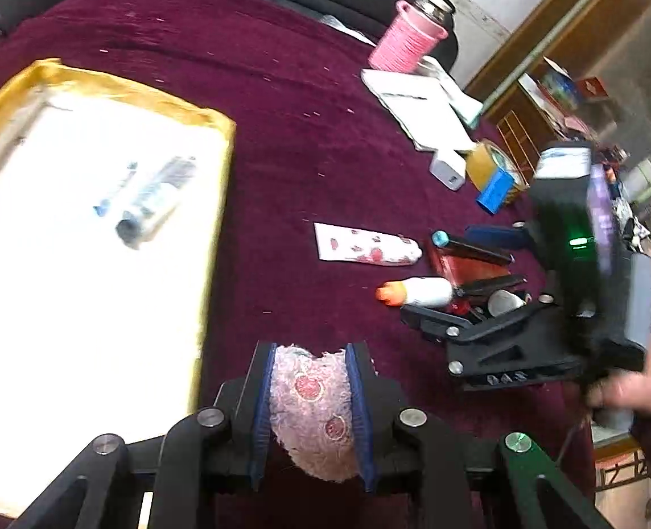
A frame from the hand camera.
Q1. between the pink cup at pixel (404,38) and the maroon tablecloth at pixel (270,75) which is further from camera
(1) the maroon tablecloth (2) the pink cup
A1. (2)

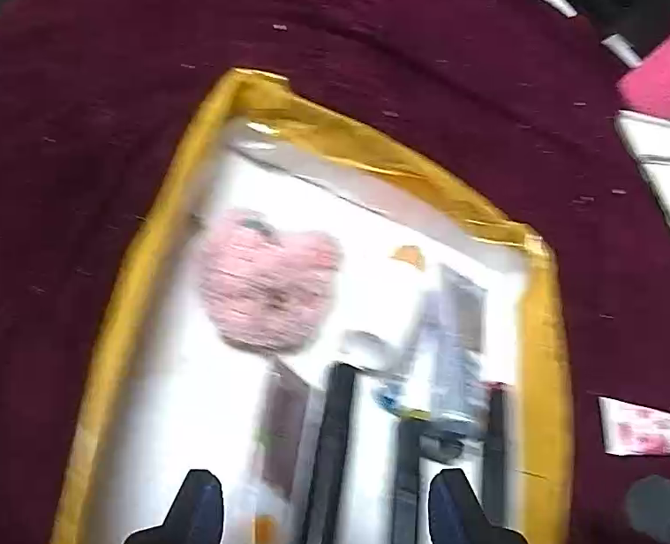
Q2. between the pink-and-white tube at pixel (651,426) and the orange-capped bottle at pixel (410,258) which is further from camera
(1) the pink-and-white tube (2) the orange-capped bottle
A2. (1)

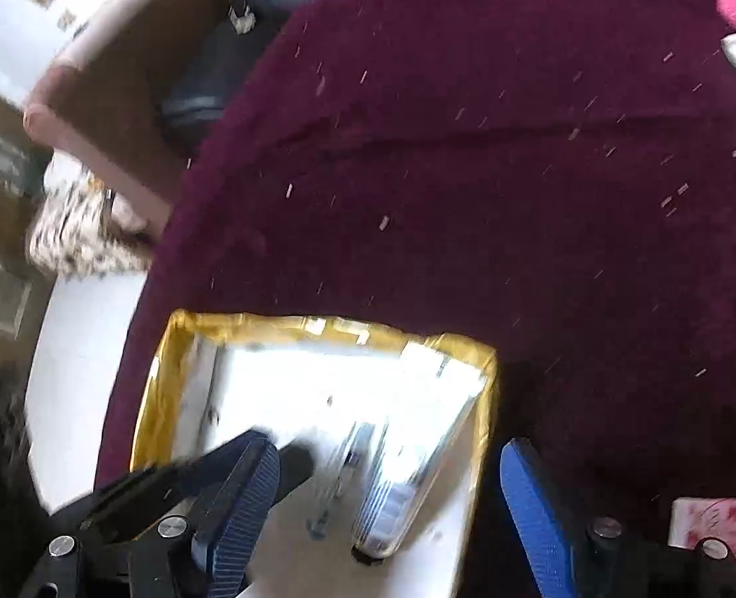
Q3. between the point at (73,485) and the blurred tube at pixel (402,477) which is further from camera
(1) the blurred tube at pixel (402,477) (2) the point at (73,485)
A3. (2)

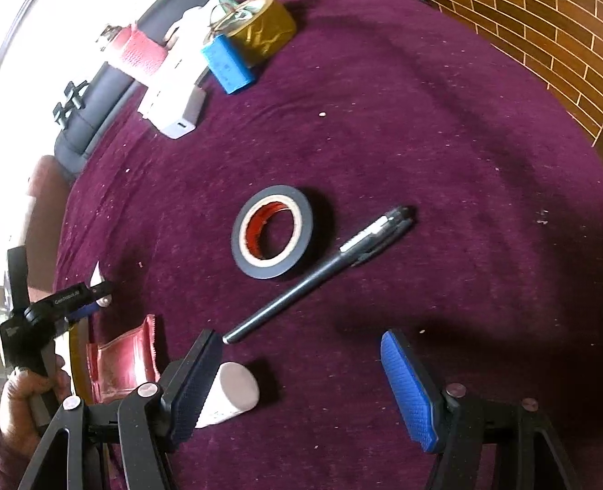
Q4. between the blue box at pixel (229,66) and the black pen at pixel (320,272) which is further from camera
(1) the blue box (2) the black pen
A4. (1)

